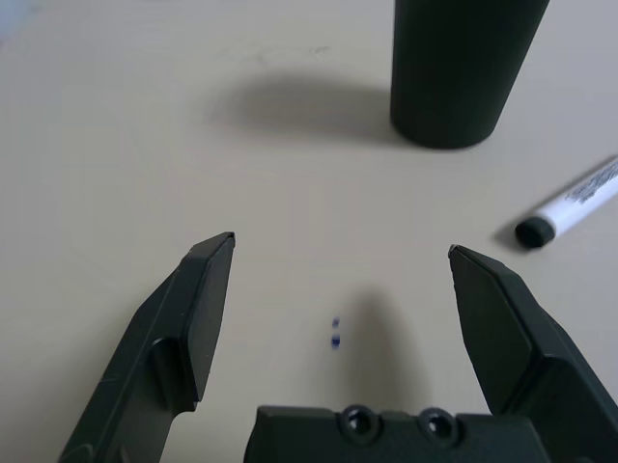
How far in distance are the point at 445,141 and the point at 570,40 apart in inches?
6.31

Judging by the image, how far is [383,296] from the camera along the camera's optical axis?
185 mm

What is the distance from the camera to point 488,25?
0.516 ft

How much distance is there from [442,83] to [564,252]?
10.1cm

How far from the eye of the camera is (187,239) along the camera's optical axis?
0.220 m

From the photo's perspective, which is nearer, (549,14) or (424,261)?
(424,261)

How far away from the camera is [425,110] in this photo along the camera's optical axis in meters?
0.208

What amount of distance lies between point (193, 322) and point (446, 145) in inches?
7.70

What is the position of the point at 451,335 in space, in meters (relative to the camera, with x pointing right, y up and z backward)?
(0.063, -0.045, -0.168)

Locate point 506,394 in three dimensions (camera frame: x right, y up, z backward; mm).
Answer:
(46, -37, -88)

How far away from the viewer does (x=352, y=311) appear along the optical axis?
18.3 centimetres

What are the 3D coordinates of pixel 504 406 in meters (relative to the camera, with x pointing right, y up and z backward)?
(0.045, -0.040, -0.088)

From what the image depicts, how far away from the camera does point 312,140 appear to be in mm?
265

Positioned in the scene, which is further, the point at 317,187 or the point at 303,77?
the point at 303,77

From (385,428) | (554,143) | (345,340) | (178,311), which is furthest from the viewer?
(554,143)

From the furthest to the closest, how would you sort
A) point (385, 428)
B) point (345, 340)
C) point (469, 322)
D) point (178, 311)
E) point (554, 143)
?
point (554, 143) > point (345, 340) > point (469, 322) > point (178, 311) > point (385, 428)

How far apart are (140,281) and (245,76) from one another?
0.675 ft

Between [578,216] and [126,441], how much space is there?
212 millimetres

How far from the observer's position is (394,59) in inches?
8.29

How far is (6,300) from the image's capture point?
0.210 m

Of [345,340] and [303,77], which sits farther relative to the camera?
[303,77]

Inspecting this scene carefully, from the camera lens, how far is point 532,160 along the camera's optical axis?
0.221 metres

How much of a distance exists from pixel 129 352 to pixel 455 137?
0.674 feet
